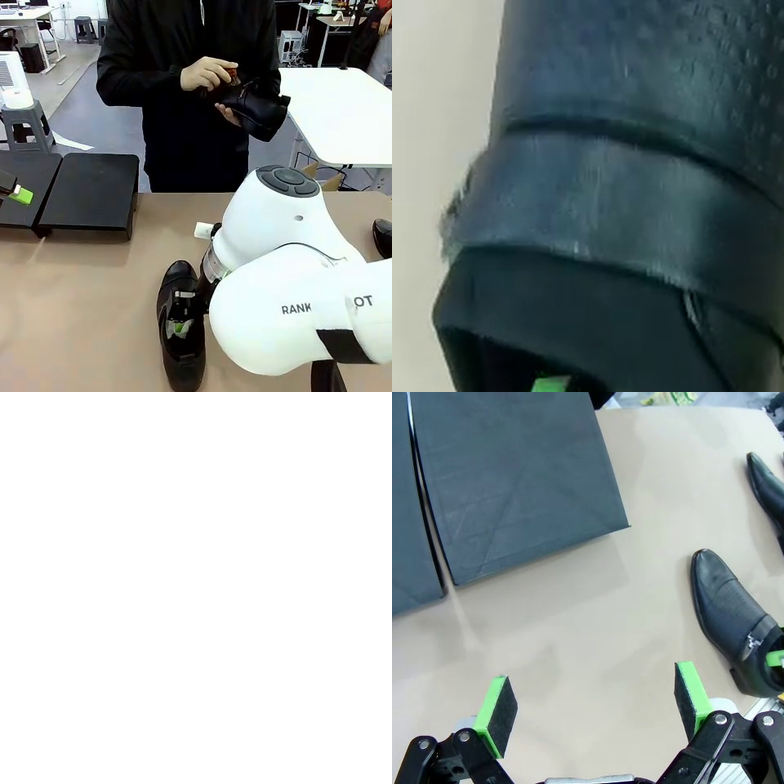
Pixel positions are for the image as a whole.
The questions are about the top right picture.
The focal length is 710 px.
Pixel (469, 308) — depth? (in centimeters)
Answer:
About 12.9 cm
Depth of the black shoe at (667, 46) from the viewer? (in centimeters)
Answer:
About 13.4 cm
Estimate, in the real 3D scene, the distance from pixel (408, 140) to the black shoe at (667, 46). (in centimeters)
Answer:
About 14.2 cm
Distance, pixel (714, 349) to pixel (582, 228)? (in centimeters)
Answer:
About 3.1 cm
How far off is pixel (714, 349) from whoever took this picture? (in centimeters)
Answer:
About 11.7 cm
